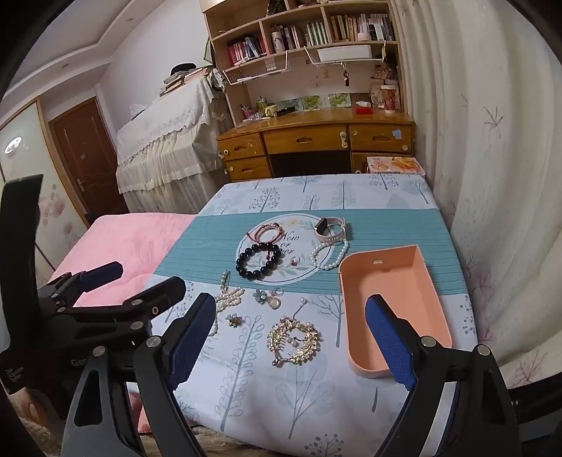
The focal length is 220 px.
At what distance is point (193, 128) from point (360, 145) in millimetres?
1134

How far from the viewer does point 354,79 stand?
1180 millimetres

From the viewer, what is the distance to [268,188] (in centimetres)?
65.4

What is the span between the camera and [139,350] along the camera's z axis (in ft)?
0.204

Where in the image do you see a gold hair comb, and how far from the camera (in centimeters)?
(295,341), 28.2 centimeters

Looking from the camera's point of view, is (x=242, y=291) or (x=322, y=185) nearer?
(x=242, y=291)

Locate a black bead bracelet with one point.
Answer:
(251, 275)

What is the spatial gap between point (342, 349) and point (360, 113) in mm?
1230

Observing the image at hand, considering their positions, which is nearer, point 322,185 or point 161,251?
point 322,185

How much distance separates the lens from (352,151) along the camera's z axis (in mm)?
1070

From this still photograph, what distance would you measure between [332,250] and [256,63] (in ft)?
4.982

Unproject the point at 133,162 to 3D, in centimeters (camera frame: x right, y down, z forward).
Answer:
(-156.9, -78.9, 161.5)

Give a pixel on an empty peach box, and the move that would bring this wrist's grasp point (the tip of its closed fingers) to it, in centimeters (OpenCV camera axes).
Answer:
(397, 281), offset (17.2, 2.9, 18.7)

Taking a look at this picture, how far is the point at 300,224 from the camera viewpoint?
483mm

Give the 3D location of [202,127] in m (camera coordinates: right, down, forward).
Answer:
(-0.622, -0.805, 1.276)

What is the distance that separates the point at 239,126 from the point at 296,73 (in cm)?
61.9

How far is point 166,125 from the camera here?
134.5 cm

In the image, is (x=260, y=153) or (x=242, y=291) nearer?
(x=242, y=291)

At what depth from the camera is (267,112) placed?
55.42 inches

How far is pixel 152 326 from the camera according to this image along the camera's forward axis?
0.344 metres
